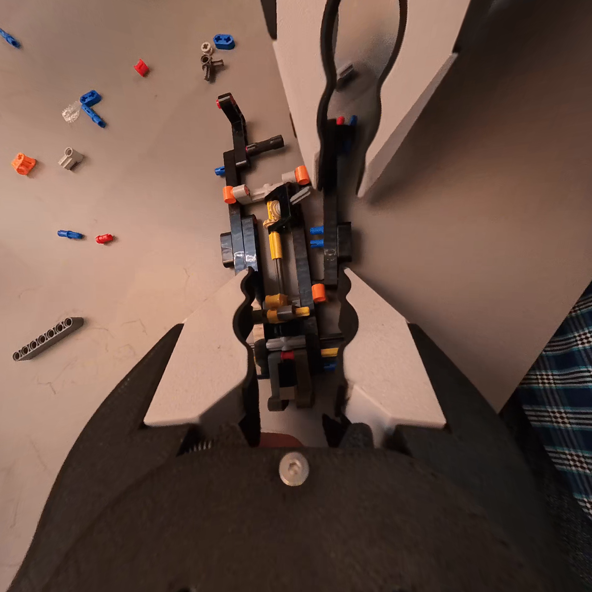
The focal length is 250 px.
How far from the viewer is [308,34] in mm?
96

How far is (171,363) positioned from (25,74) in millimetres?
321

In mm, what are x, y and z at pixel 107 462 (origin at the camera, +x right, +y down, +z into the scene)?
(-41, 36, 54)

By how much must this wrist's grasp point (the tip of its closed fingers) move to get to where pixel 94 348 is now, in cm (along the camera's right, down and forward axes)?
(-14.5, 5.3, 2.6)

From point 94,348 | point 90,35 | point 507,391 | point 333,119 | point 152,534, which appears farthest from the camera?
point 90,35

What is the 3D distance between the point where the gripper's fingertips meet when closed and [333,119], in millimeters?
97

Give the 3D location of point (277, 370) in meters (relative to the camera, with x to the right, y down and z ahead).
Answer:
(-0.011, 0.042, 0.141)

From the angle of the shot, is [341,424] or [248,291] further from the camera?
[341,424]

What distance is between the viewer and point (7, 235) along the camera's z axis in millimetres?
201

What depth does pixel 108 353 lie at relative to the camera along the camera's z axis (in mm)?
176

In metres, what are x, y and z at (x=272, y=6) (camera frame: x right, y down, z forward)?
(-0.009, -0.109, 0.094)

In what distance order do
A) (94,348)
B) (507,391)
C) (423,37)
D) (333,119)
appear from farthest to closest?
(94,348), (333,119), (507,391), (423,37)

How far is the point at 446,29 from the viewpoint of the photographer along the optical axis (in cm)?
8.6

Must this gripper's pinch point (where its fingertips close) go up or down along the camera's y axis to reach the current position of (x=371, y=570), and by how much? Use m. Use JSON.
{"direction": "down", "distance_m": 0.057}

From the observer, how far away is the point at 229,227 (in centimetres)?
17.0

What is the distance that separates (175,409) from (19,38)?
37.0 centimetres

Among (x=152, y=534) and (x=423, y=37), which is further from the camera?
(x=423, y=37)

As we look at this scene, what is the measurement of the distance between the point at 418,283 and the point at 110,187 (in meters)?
0.23

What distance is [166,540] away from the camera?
4.1 cm

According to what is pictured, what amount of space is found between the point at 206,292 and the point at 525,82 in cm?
23.3

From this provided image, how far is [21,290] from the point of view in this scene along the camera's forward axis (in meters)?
0.19

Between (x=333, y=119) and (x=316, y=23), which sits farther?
(x=333, y=119)

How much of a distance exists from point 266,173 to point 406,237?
101 millimetres

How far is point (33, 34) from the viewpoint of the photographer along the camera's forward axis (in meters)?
0.22

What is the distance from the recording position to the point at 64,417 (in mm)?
176

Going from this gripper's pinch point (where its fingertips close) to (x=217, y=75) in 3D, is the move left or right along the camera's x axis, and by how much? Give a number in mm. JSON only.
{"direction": "left", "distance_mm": 58}

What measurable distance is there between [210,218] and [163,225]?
36 millimetres
